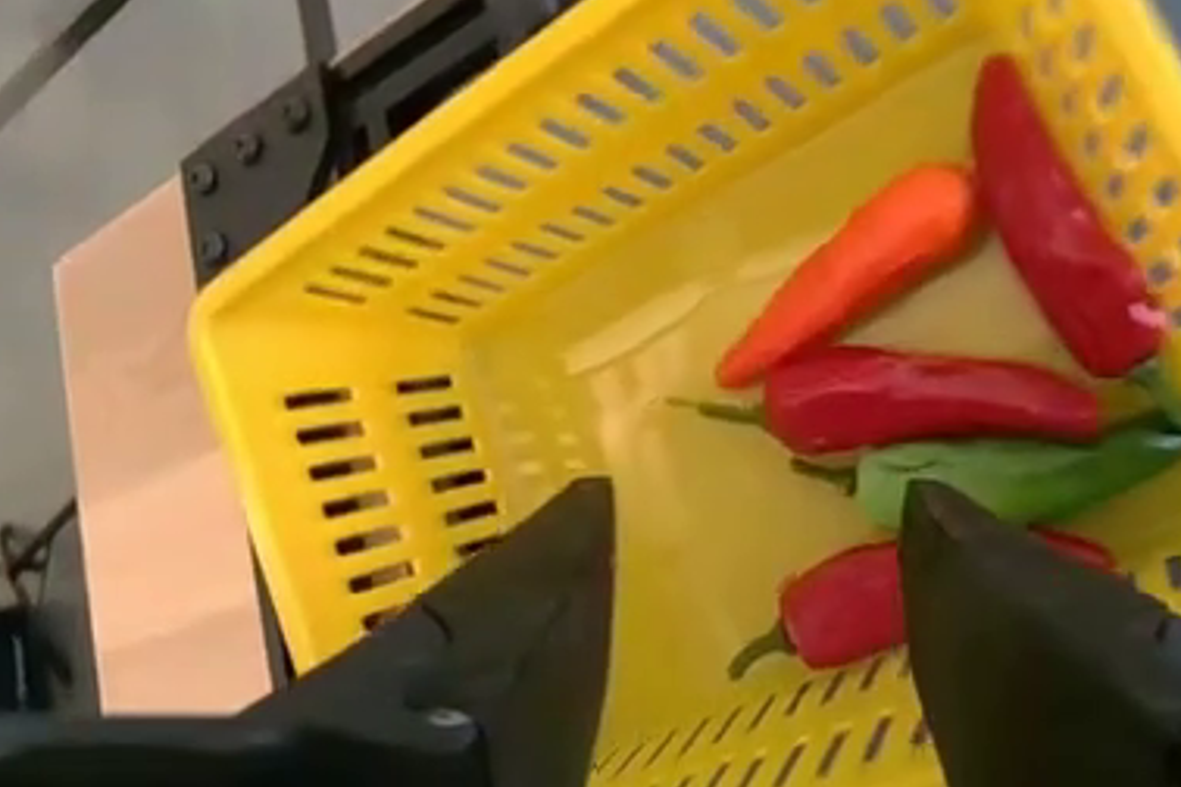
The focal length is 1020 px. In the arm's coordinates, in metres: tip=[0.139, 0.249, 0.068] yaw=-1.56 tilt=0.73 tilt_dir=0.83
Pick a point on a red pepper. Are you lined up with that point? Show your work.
Red pepper: pixel (857, 398)
Spot straight below the gripper: (961, 522)
Offset right in the image: about -0.014 m
Offset up in the image: about 0.021 m
Image right, in the arm's axes = (cos(yaw), sin(yaw)) = (cos(-1.56), sin(-1.56)) = (0.011, -1.000)
Image up, in the arm's axes = (-sin(yaw), cos(yaw)) = (1.000, 0.011)
Move = offset right * image right + offset up * image up = -0.014 * (0.011, -1.000) + 0.021 * (1.000, 0.011) = (0.021, 0.014) m
New position = tip + move = (0.139, 0.249) + (0.021, 0.014) = (0.160, 0.263) m
Length of the move = sqrt(0.021^2 + 0.014^2) = 0.025 m
Lined up (within 0.02 m)? 0.025 >= 0.02, so no
